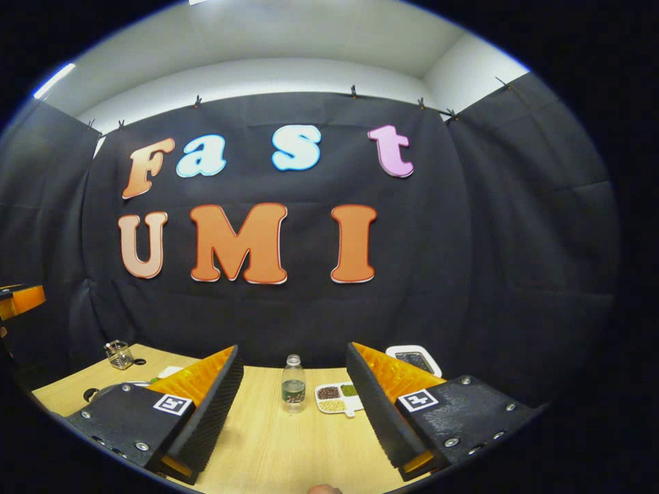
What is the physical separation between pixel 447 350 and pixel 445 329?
13.8 cm

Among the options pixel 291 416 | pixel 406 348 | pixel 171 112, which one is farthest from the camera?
pixel 171 112

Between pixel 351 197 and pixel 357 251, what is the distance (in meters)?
0.230

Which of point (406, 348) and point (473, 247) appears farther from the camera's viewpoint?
point (473, 247)

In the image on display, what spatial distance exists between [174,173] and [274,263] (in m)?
0.639

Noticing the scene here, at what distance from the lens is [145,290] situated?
2.160 ft

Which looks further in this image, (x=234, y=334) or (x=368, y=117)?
(x=368, y=117)

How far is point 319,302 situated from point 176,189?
0.783m

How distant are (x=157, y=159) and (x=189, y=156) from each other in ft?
0.649

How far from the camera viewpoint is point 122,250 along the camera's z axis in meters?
0.650

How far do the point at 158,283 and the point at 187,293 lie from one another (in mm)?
147

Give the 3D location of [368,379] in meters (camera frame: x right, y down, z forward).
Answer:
(0.024, 0.076, 0.092)

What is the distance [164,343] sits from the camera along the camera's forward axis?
0.660 metres

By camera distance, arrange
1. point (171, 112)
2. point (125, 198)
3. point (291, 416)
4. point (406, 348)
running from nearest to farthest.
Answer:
point (291, 416) < point (406, 348) < point (125, 198) < point (171, 112)

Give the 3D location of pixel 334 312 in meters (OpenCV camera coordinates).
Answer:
(0.026, 0.278, 0.793)

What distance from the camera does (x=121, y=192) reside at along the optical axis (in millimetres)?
683

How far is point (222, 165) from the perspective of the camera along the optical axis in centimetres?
76.2

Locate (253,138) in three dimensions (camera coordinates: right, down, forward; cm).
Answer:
(-30.2, -53.3, 79.5)

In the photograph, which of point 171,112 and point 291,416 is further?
point 171,112

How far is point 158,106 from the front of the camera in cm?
77.9

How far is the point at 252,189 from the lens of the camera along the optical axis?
766 mm

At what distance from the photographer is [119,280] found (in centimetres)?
63.6

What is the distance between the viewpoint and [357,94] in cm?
91.1
